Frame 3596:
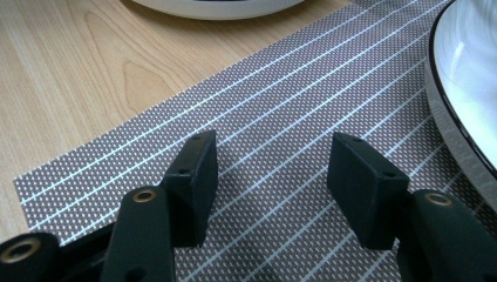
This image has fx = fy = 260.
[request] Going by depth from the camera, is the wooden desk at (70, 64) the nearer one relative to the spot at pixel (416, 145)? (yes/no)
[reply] no
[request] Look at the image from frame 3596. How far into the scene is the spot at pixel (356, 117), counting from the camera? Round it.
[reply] The spot at pixel (356, 117) sits about 13 cm away.
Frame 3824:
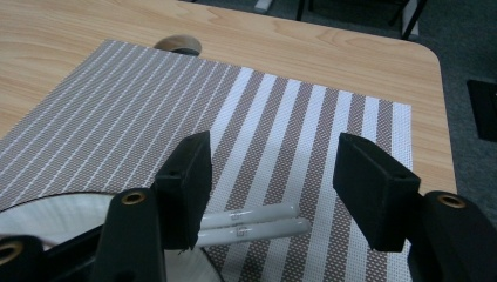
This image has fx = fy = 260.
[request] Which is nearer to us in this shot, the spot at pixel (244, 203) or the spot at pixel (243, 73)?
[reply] the spot at pixel (244, 203)
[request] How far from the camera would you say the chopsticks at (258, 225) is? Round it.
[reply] Approximately 12 cm.
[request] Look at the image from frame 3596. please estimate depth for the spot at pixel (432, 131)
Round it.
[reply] Looks like 12 cm.
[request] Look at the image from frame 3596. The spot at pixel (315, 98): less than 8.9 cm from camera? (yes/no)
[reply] no
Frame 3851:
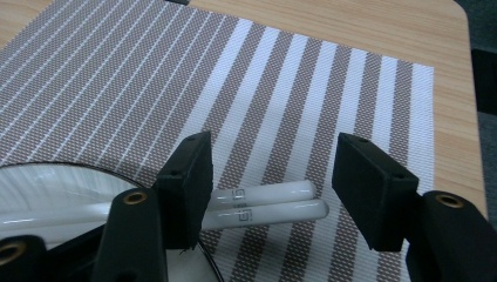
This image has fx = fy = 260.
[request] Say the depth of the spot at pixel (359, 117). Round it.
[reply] The camera is 16 cm from the spot at pixel (359, 117).
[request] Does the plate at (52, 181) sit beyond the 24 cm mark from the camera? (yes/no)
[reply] no
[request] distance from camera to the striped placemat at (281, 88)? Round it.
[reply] Somewhere near 17 cm.
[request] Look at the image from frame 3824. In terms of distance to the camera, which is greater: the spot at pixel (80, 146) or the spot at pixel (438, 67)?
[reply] That would be the spot at pixel (438, 67).
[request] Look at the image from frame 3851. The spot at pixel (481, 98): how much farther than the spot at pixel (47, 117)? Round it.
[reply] Estimated 75 cm.
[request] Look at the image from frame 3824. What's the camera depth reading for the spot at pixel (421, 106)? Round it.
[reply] I'd estimate 21 cm.
